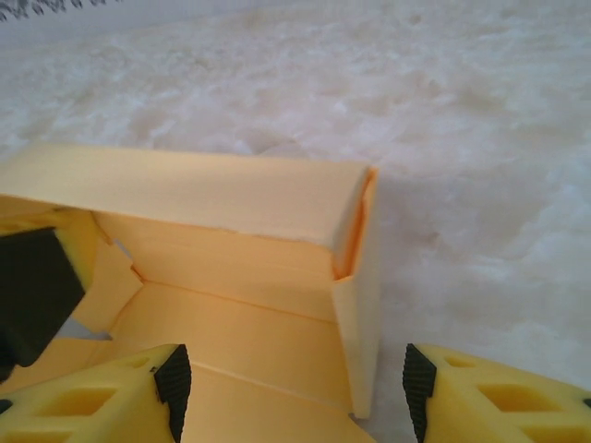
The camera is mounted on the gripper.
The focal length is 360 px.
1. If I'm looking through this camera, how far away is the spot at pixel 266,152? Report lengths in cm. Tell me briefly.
Somewhere near 27.8 cm.
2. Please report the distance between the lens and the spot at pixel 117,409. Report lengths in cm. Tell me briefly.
The spot at pixel 117,409 sits about 6.1 cm away.
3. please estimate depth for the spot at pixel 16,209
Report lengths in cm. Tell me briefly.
It's about 15.1 cm away.
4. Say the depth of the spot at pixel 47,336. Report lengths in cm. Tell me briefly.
Roughly 15.0 cm from the viewpoint.
